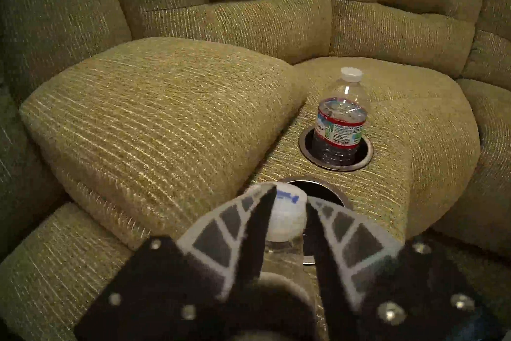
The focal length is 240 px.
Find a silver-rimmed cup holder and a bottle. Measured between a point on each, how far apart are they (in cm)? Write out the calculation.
Silver-rimmed cup holder: at (363, 156), depth ≈ 33.7 cm
Bottle: at (343, 107), depth ≈ 29.4 cm
Difference in the image plane ≈ 7.5 cm
Depth difference = 33.7 - 29.4 = 4.3 cm
Straight-line distance = √(difference in the image plane² + depth difference²) = √(7.5² + 4.3²) = 8.6 cm
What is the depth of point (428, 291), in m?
0.060
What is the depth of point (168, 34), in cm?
49.3
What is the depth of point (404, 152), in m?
0.362
